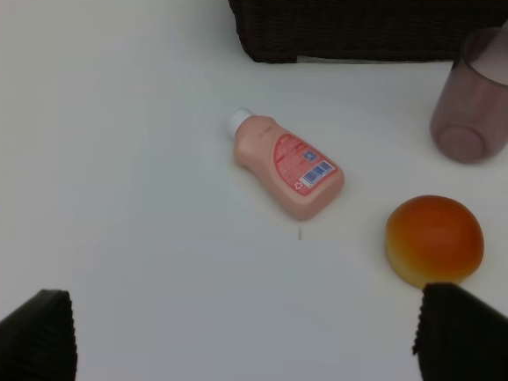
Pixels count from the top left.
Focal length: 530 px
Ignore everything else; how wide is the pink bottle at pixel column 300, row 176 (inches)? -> That'd be about 1.8 in.
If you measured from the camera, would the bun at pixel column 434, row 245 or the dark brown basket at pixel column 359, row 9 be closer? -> The bun is nearer.
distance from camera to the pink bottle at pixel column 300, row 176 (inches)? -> About 16.1 in from the camera.
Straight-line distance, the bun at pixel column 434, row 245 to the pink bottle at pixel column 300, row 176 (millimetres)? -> Estimated: 105 mm.
